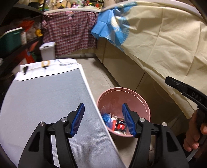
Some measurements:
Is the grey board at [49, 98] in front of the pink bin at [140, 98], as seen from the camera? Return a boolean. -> true
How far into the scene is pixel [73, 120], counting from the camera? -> 73 mm
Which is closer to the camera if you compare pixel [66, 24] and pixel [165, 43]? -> pixel [165, 43]
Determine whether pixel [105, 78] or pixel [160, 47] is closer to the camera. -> pixel [160, 47]
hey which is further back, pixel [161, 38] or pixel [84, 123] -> pixel [161, 38]
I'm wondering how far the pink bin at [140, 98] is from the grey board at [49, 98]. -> 416 mm
